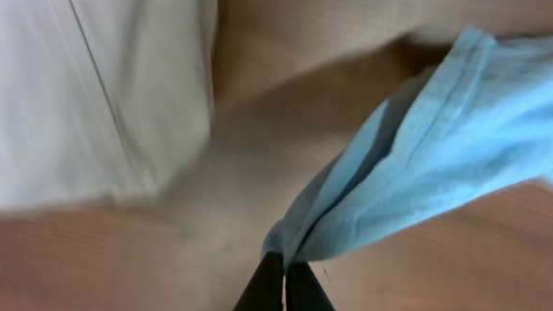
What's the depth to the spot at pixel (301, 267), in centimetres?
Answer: 7.9 cm
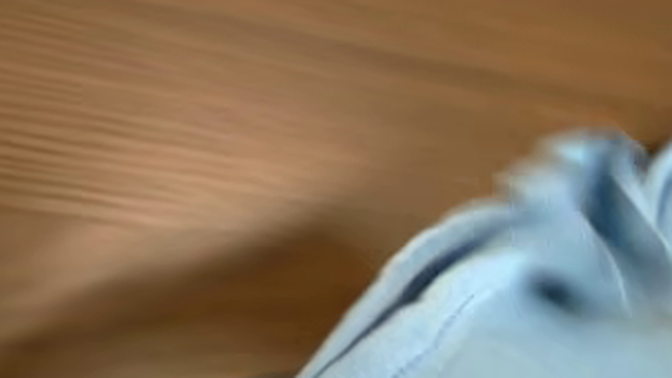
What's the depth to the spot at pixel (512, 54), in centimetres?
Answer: 34.3 cm
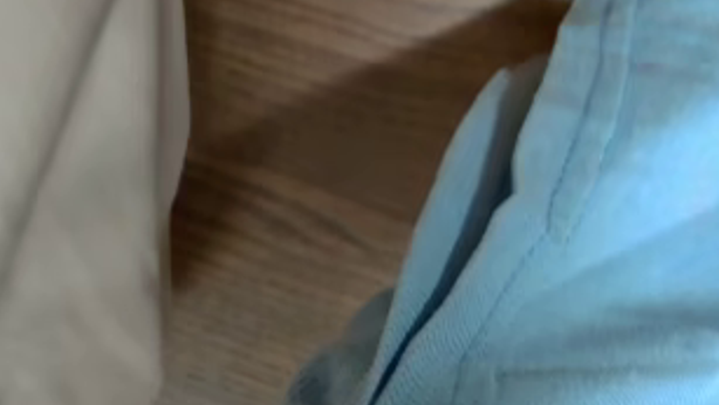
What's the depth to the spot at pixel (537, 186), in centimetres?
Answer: 20.7 cm
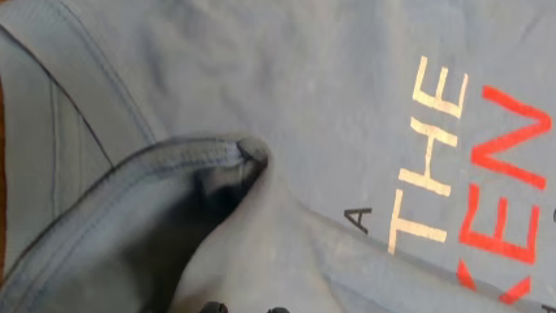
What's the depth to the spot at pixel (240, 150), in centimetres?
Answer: 16.6 cm
